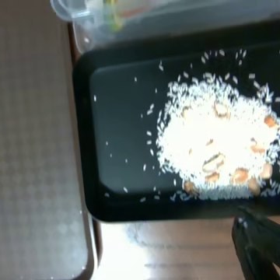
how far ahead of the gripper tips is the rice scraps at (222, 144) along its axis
18.0 centimetres
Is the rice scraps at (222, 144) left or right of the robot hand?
right
